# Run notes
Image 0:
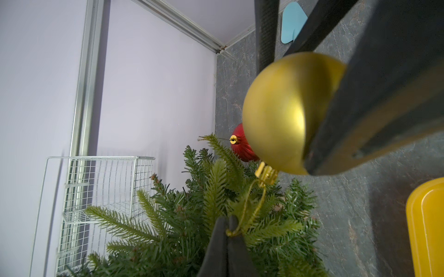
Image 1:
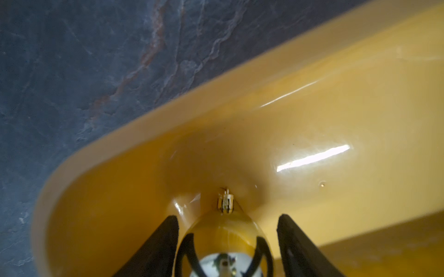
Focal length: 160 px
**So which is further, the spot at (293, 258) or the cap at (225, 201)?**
cap at (225, 201)

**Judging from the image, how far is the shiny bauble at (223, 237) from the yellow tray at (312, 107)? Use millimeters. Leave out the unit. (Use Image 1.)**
86

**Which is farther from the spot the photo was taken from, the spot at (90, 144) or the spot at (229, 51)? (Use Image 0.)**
spot at (229, 51)

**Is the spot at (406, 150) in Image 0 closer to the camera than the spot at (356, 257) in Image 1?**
No

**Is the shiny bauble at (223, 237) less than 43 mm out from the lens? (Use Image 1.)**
No

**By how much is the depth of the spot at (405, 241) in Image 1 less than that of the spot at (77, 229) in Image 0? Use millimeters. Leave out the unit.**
229

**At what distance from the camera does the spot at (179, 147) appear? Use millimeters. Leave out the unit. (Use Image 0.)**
549

